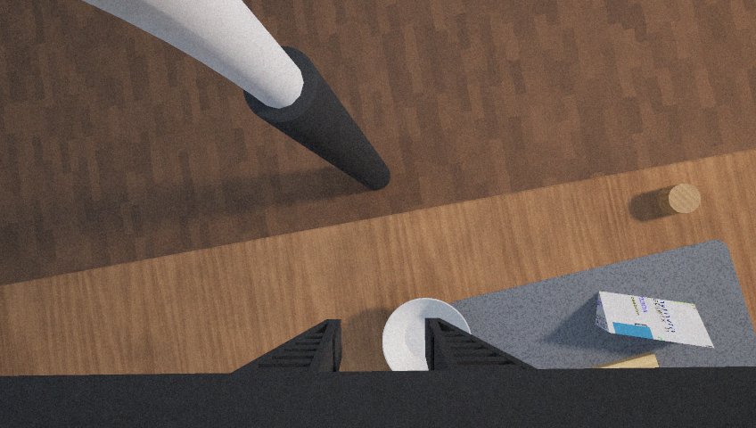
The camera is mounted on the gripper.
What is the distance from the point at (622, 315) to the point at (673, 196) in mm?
131
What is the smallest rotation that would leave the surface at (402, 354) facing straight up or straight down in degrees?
47
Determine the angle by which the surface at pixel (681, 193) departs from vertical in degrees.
90
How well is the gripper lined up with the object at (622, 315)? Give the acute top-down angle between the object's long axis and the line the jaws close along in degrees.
8
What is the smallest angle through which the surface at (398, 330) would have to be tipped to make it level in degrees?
47
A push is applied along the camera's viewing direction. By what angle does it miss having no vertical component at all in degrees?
82
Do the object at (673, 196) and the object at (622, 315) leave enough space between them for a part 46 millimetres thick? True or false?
true
